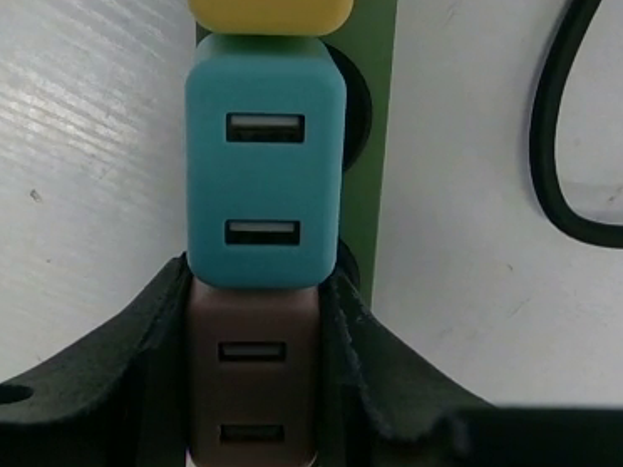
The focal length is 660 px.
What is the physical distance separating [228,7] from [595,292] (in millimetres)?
171

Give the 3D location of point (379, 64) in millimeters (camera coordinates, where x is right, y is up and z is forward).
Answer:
(16, 40, 153)

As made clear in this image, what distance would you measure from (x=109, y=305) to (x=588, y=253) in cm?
15.2

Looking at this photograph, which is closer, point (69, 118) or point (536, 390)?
point (69, 118)

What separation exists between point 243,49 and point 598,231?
0.132 meters

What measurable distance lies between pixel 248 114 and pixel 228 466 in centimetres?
7.0

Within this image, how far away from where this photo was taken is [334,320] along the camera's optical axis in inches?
4.32

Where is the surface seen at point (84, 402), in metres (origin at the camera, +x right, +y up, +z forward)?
(-0.025, -0.018, 0.072)

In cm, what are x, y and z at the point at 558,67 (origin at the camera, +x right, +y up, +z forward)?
(6.8, 4.6, 17.9)

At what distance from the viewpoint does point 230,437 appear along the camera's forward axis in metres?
0.129

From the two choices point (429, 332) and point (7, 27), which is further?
point (429, 332)

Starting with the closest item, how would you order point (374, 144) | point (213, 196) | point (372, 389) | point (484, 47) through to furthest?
point (372, 389)
point (213, 196)
point (374, 144)
point (484, 47)

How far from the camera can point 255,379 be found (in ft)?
0.407

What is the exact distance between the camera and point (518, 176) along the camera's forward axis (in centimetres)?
19.9

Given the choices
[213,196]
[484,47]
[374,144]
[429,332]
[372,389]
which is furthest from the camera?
[429,332]

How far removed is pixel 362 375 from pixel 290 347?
0.038m

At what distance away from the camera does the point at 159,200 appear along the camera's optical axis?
18.7 cm

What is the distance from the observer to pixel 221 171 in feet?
0.346

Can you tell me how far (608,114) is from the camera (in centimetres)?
19.5

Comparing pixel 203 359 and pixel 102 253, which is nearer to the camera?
pixel 203 359

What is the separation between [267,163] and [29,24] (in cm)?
9.7

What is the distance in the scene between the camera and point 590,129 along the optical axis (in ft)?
0.643

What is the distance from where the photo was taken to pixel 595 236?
191 mm
